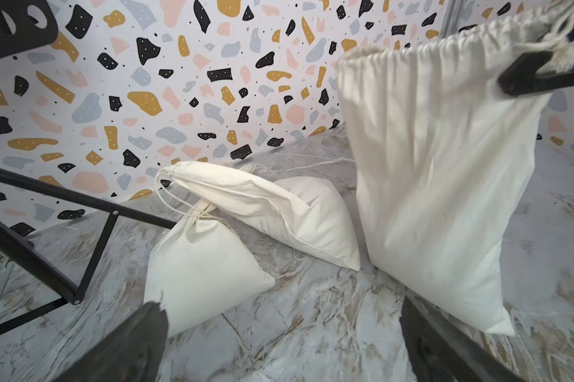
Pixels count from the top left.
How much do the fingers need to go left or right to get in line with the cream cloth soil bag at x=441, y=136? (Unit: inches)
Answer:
About 5.2in to the right, I think.
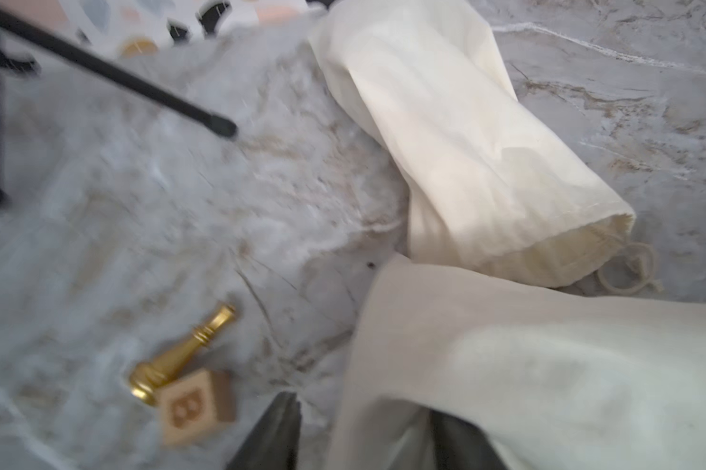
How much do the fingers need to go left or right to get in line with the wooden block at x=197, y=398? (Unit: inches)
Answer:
About 3.8in to the left, I think.
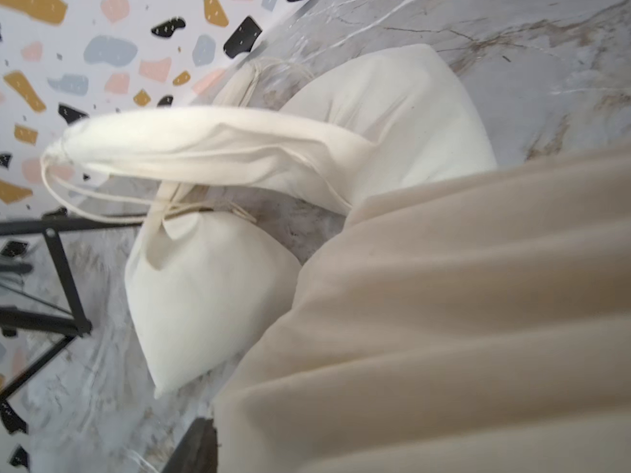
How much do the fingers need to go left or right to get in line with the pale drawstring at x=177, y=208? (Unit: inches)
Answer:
About 2.8in to the left, I think.
